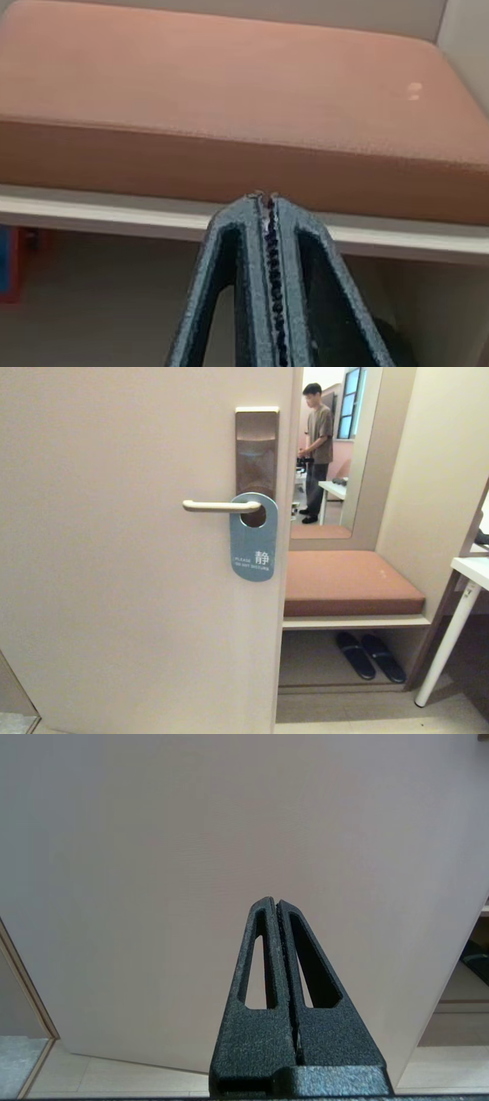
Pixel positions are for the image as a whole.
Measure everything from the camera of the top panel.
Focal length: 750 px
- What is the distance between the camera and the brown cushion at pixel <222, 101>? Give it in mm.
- Maybe 961 millimeters.
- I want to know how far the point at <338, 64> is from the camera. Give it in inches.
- Close to 44.5 inches.
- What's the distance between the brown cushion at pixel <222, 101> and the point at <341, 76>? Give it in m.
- Best guess: 0.217 meters.
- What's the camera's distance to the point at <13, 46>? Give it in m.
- Depth: 1.031 meters.
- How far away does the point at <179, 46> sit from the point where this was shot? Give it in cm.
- About 111.0 centimeters.
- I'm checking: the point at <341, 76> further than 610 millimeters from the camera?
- yep
